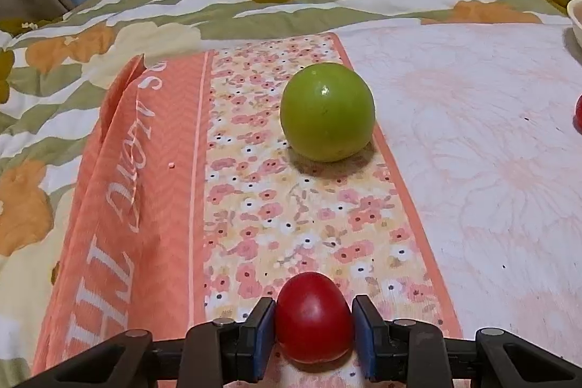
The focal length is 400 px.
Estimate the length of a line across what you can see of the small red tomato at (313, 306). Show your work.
Real size ≈ 3.6 cm
Endpoints: (313, 272), (315, 366)
Apparent size = √((315 - 313)² + (366 - 272)²) = 94 px
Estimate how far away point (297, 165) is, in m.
0.227
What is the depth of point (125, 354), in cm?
8.5
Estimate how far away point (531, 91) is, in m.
0.257
